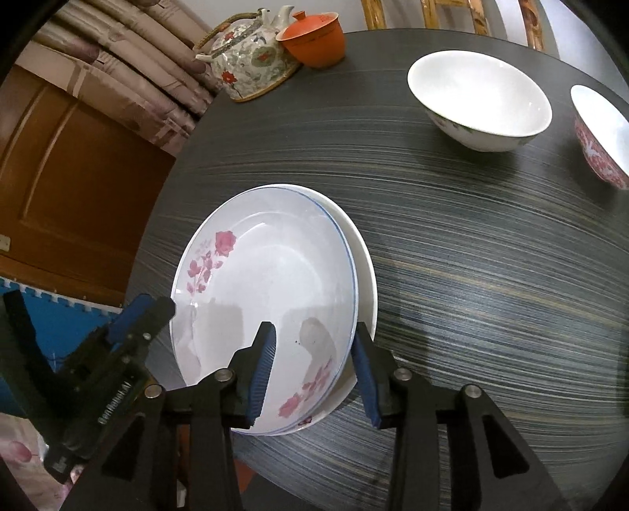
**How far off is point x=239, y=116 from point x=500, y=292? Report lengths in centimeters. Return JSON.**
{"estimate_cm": 36}

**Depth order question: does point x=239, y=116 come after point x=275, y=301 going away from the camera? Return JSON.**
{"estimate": true}

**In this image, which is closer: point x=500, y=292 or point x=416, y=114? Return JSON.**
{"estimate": "point x=500, y=292"}

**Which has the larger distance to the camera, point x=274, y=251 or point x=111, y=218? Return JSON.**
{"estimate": "point x=111, y=218"}

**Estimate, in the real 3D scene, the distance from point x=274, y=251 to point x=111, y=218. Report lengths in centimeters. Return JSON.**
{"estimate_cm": 80}

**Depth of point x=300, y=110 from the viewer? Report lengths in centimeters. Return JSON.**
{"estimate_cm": 24}

